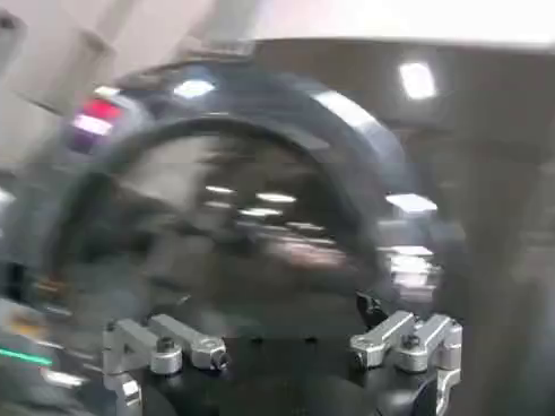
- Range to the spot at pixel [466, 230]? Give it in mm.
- 505 mm.
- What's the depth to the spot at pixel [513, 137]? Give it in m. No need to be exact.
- 0.51 m.
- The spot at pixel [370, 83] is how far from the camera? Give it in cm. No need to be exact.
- 63 cm.
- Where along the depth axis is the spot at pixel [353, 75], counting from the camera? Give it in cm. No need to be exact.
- 65 cm.
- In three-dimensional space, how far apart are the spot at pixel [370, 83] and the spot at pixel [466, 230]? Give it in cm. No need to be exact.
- 28 cm.
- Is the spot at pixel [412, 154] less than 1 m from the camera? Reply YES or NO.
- YES.
